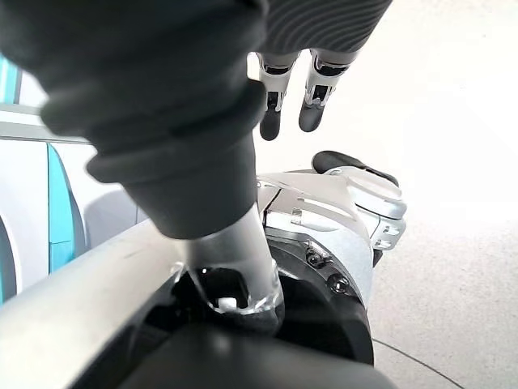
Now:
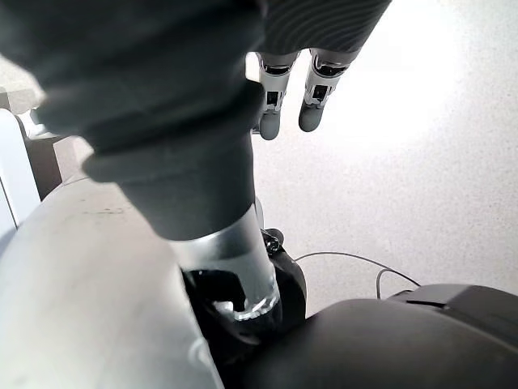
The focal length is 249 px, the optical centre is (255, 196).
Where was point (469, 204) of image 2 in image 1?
out of view
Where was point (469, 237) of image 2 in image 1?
out of view
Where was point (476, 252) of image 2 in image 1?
out of view
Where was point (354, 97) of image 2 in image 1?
[493, 189]
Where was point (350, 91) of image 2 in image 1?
[491, 181]
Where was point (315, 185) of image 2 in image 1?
[415, 265]
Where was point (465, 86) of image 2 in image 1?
out of view
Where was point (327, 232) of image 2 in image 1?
[415, 319]
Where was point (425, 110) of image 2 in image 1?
out of view
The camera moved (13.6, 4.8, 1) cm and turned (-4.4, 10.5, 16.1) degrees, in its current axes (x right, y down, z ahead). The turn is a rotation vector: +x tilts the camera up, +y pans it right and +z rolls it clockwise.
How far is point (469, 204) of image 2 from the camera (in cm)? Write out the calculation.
In image 1: out of view, so can't triangulate
Depth ≈ 58.8 cm
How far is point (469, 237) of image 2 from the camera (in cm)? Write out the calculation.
In image 1: out of view, so can't triangulate
Depth ≈ 60.7 cm
